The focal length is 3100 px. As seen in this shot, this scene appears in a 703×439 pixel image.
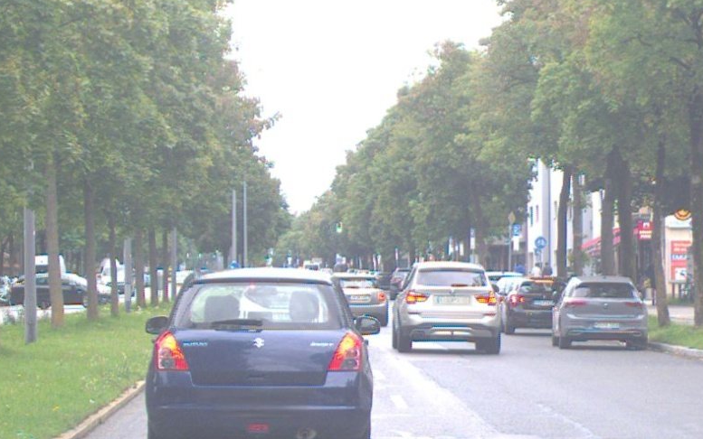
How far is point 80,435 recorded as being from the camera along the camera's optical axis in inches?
992

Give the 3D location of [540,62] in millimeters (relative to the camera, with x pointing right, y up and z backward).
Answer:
(4563, 3778, -75061)

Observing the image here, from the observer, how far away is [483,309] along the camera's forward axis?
55060 millimetres

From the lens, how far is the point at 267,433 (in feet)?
71.4

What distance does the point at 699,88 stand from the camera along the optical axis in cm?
6259

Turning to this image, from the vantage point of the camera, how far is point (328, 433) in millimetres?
21842

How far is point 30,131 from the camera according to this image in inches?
1412

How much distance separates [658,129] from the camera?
71126mm

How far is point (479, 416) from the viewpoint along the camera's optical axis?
31.3m

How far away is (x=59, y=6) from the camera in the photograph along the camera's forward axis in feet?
97.9
